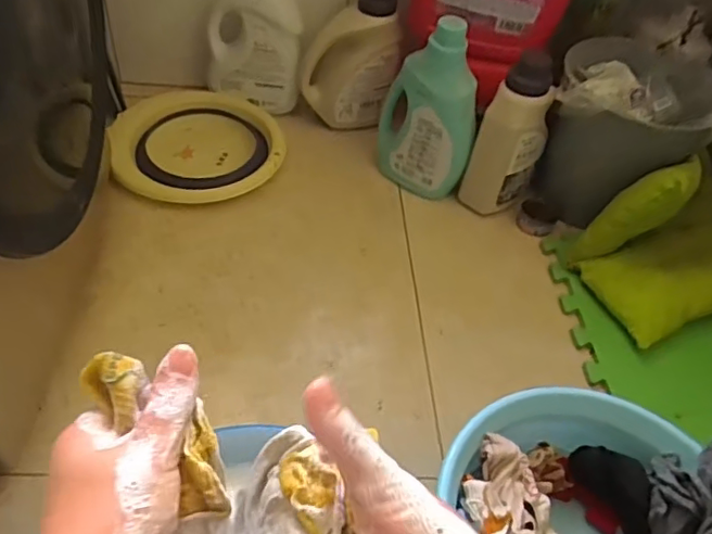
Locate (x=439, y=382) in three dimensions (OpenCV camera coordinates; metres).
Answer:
(0.117, 0.164, 0.865)

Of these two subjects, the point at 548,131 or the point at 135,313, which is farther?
the point at 548,131

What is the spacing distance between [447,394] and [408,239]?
12.03 inches

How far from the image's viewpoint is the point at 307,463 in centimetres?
26.8

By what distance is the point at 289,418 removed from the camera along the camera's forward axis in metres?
0.79

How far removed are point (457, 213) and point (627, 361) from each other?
38.2 centimetres

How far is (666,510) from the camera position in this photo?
677 millimetres

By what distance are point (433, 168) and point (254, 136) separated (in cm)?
34.1

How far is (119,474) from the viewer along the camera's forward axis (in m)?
0.23

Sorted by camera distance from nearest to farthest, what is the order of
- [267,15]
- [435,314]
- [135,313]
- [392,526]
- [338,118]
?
[392,526] < [135,313] < [435,314] < [267,15] < [338,118]

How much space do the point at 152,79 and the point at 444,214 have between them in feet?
2.11

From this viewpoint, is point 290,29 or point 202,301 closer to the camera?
point 202,301

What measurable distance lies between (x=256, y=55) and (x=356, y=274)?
0.47 metres

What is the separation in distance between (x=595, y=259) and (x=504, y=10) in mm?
428

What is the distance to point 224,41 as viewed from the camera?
1154mm

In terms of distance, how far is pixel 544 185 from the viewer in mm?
1140

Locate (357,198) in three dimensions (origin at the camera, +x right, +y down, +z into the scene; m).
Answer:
(0.002, -0.123, 1.104)

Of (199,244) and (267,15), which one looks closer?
(199,244)

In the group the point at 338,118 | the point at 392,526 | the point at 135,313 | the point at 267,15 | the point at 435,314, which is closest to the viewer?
the point at 392,526

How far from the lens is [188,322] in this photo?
2.861ft

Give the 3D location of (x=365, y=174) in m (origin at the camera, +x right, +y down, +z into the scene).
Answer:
(0.016, -0.173, 1.153)

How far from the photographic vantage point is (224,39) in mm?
1152

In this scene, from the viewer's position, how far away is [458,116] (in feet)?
3.33
